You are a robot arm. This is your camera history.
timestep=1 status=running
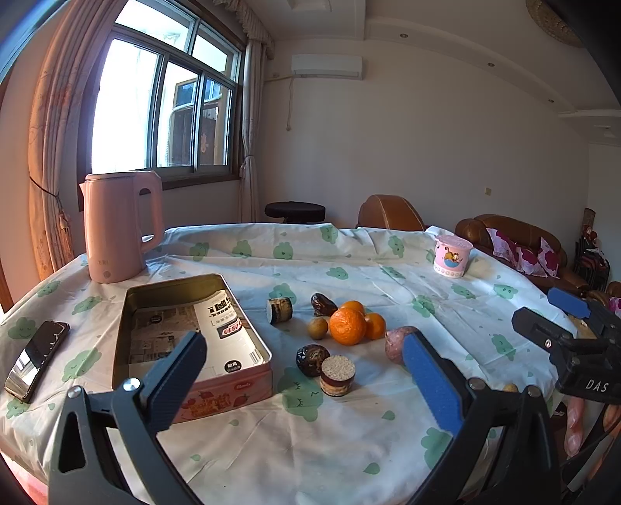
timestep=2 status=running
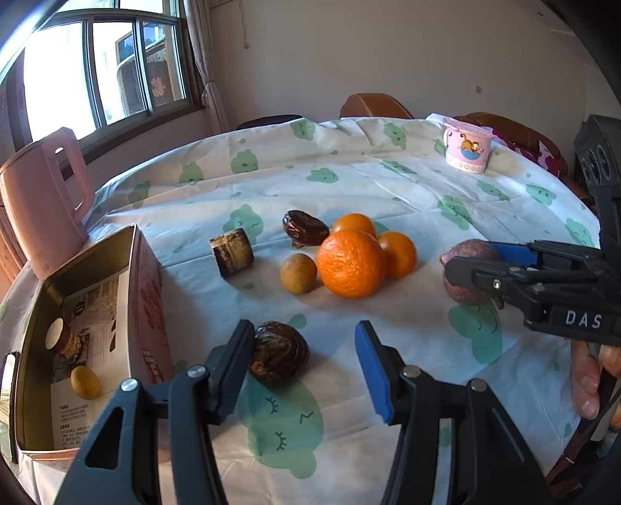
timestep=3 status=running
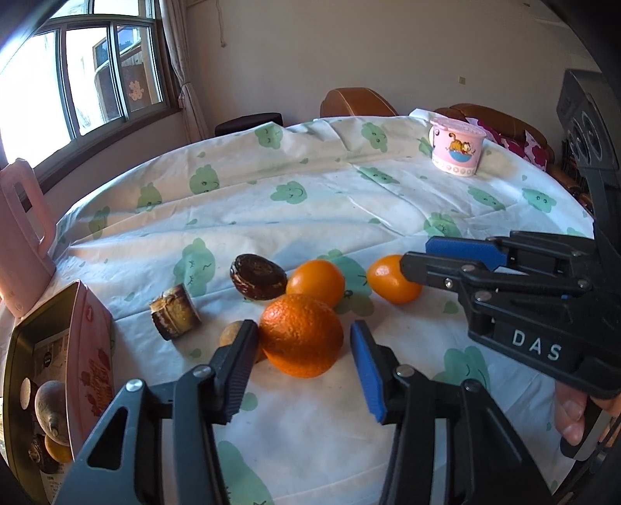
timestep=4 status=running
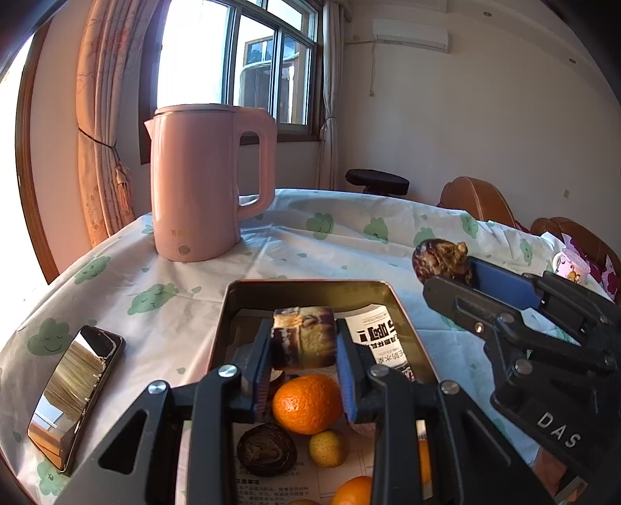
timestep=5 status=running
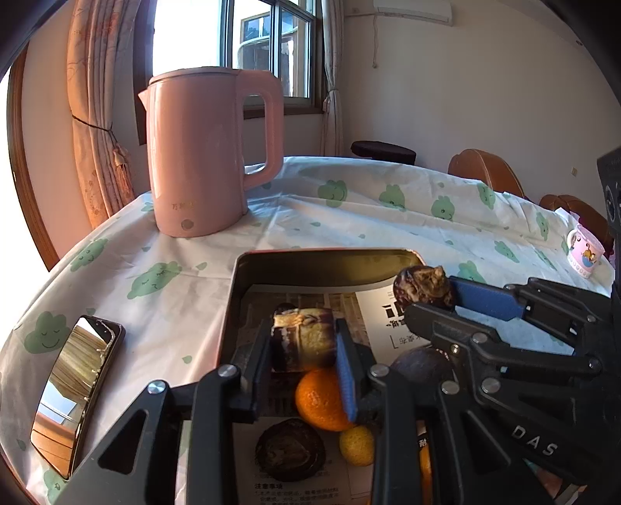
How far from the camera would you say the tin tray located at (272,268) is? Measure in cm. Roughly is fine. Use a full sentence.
The tin tray located at (272,268) sits 19 centimeters from the camera.
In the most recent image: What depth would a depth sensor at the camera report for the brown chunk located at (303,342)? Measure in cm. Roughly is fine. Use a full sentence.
The brown chunk located at (303,342) lies at roughly 10 centimeters from the camera.
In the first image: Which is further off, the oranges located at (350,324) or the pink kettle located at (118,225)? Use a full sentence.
Out of the oranges located at (350,324) and the pink kettle located at (118,225), the one further from the camera is the pink kettle.
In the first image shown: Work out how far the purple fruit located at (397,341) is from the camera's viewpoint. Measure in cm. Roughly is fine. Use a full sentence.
The estimated depth of the purple fruit located at (397,341) from the camera is 24 centimeters.
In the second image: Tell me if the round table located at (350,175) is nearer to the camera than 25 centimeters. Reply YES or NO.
NO
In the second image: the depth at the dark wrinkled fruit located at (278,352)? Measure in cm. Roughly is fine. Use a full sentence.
The dark wrinkled fruit located at (278,352) appears at a camera distance of 11 centimeters.
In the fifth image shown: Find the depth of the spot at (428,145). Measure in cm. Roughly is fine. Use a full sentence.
The spot at (428,145) appears at a camera distance of 194 centimeters.
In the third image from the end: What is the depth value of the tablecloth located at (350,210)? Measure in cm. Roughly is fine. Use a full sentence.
The distance between the lens and the tablecloth located at (350,210) is 24 centimeters.
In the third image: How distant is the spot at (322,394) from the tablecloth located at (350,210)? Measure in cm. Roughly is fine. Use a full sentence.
Going straight from the tablecloth located at (350,210) to the spot at (322,394) covers 18 centimeters.
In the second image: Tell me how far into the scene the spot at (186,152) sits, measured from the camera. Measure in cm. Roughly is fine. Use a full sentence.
The spot at (186,152) is at a depth of 34 centimeters.
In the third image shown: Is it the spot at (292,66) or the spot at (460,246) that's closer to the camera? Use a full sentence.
Comparing the spot at (292,66) with the spot at (460,246), the nearer to the camera is the spot at (460,246).
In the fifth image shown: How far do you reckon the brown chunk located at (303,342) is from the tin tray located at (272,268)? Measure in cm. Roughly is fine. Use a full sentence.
Measured in 3D, the distance from the brown chunk located at (303,342) to the tin tray located at (272,268) is 10 centimeters.
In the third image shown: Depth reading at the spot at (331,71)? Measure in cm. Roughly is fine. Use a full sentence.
Along the camera's viewing axis, the spot at (331,71) is 170 centimeters out.
